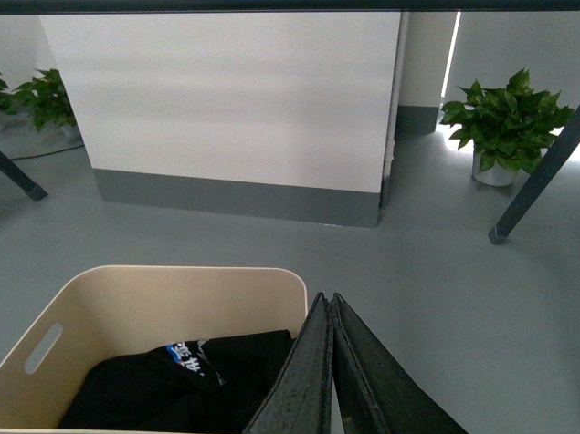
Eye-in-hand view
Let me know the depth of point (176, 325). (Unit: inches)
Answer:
23.9 in
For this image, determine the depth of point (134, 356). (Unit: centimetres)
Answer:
59.4 cm
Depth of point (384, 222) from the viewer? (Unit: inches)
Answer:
42.0 in
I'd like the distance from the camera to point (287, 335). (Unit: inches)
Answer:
23.2 in
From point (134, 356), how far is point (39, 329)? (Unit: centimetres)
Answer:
16.6 cm
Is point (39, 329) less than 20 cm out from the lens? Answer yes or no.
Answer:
no
